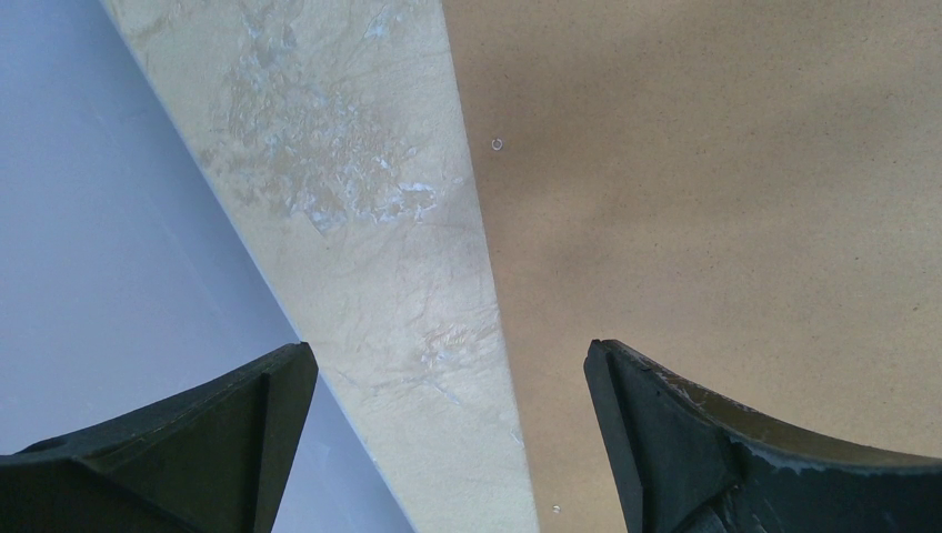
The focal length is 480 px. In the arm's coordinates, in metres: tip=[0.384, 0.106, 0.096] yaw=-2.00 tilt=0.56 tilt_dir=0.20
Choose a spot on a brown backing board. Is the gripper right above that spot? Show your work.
Brown backing board: at (711, 182)
Going straight down, the gripper lands at: (521, 264)
Error right in the picture ≈ 0.072 m
Error up in the picture ≈ 0.043 m
Picture right, in the arm's axes = (cos(yaw), sin(yaw)) = (cos(-2.00), sin(-2.00)) = (-0.416, -0.909)
Picture up, in the arm's axes = (-sin(yaw), cos(yaw)) = (0.909, -0.416)
Move = error right * picture right + error up * picture up = 0.072 * (-0.416, -0.909) + 0.043 * (0.909, -0.416) = (0.009, -0.083) m
New position = tip + move = (0.384, 0.106) + (0.009, -0.083) = (0.393, 0.023) m
Length of the move = sqrt(0.009^2 + (-0.083)^2) = 0.083 m
Lined up (within 0.02 m)? 0.083 >= 0.02, so no
